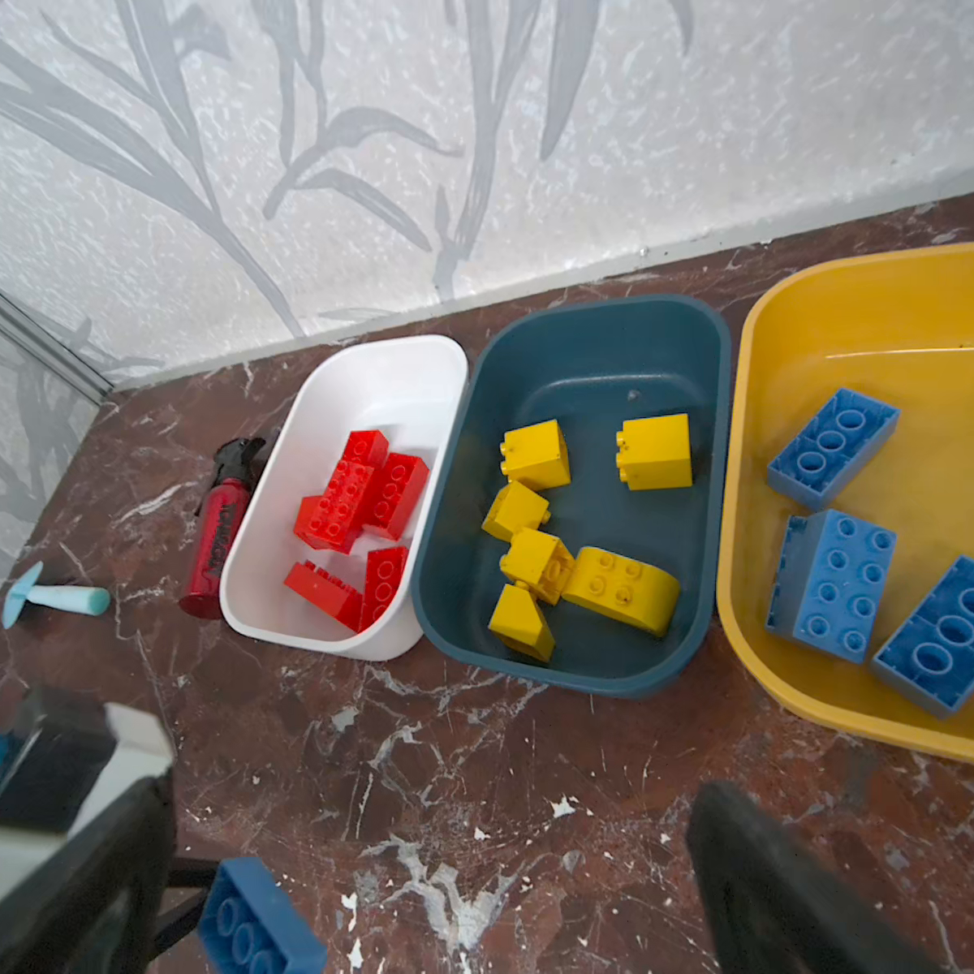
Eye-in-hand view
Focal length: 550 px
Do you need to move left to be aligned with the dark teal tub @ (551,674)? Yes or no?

No.

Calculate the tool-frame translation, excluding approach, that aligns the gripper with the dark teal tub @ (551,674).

2.6 in right and 4.4 in down.

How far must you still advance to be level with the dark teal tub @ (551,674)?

Around 5.6 in.

